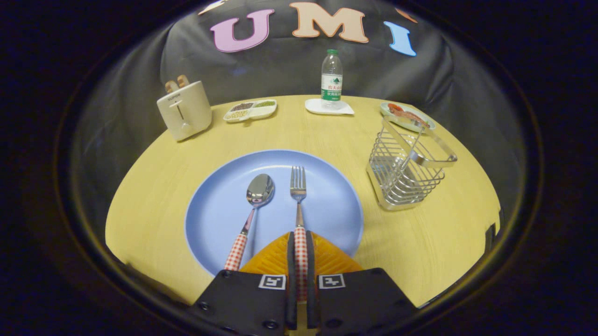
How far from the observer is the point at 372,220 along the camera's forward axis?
0.173m

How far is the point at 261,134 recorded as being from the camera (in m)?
0.328

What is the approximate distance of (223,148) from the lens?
29.6cm

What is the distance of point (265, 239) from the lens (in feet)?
0.507

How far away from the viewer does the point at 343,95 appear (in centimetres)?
55.4

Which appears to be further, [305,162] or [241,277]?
[305,162]

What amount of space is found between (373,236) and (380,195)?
0.062 m

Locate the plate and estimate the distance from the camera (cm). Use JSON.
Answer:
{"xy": [327, 205], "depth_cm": 18.1}

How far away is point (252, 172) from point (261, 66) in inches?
23.50

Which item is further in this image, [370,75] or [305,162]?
[370,75]

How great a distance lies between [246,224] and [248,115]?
342 mm

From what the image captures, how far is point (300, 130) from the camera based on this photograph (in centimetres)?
33.2

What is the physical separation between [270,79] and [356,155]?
0.568 m

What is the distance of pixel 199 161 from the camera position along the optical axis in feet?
0.885

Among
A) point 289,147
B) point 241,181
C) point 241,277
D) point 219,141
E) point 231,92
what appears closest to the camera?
point 241,277

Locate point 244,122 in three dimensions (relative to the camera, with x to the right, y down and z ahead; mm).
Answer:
(-163, -168, 386)

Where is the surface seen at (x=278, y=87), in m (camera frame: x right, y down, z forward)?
(-0.107, -0.446, 0.572)

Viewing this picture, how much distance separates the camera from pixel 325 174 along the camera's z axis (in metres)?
0.201
